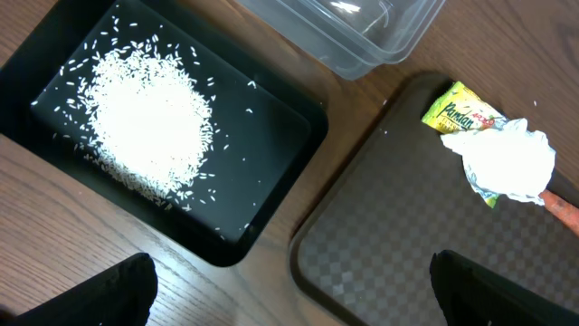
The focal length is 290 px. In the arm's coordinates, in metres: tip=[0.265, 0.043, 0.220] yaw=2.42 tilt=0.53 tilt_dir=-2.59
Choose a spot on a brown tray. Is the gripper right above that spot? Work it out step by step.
Brown tray: pixel (401, 211)
Where the gripper would land: (255, 203)
Error right in the image: about 0.167 m
Error up in the image: about -0.010 m
Image right, in the arm's axes = (cos(yaw), sin(yaw)) = (cos(2.42), sin(2.42)) = (-0.751, 0.661)
Image up, in the arm's axes = (-sin(yaw), cos(yaw)) = (-0.661, -0.751)
Move = error right * image right + error up * image up = 0.167 * (-0.751, 0.661) + (-0.010) * (-0.661, -0.751) = (-0.119, 0.118) m
Goal = tip + move = (0.265, 0.043) + (-0.119, 0.118) = (0.146, 0.161) m
Length of the move = sqrt((-0.119)^2 + 0.118^2) = 0.168 m
Lined up (within 0.02 m)? 0.168 >= 0.02, so no
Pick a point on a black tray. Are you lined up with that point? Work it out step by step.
Black tray: pixel (274, 136)
Where the gripper would land: (255, 203)
Error right in the image: about 0.020 m
Error up in the image: about 0.075 m
Image right, in the arm's axes = (cos(yaw), sin(yaw)) = (cos(2.42), sin(2.42)) = (-0.751, 0.661)
Image up, in the arm's axes = (-sin(yaw), cos(yaw)) = (-0.661, -0.751)
Move = error right * image right + error up * image up = 0.020 * (-0.751, 0.661) + 0.075 * (-0.661, -0.751) = (-0.065, -0.043) m
Goal = tip + move = (0.265, 0.043) + (-0.065, -0.043) = (0.200, 0.000) m
Length of the move = sqrt((-0.065)^2 + (-0.043)^2) = 0.078 m
Lined up (within 0.02 m)? 0.078 >= 0.02, so no
